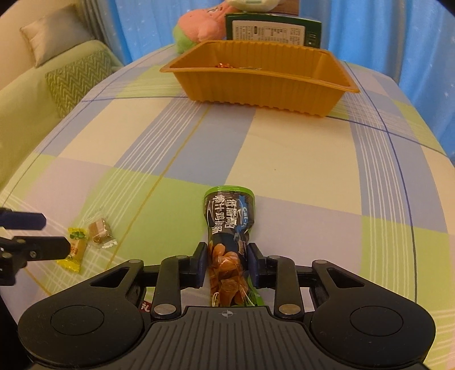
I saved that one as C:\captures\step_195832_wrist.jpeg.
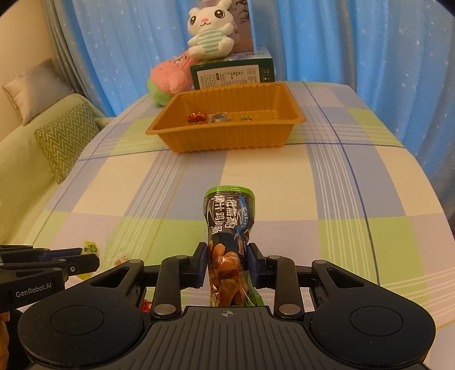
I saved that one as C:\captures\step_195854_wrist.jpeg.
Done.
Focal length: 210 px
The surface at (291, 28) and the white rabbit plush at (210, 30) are 370 millimeters apart.
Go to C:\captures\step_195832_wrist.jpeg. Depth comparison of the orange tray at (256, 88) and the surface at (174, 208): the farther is the orange tray at (256, 88).
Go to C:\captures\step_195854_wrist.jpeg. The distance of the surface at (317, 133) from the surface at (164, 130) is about 298 millimeters.
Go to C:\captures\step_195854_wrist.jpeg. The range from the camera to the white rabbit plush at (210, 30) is 409 millimeters.
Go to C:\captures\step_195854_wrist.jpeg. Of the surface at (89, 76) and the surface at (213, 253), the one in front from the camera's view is the surface at (213, 253).
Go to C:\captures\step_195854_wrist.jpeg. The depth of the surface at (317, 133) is 395 millimeters.
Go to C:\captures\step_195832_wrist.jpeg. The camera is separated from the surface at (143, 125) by 295 millimeters.
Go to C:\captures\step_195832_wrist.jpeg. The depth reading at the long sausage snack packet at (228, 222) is 150 millimeters.
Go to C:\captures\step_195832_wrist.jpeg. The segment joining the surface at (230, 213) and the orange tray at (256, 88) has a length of 195 millimeters.
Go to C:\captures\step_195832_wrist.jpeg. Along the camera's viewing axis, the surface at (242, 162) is 236 millimeters out.
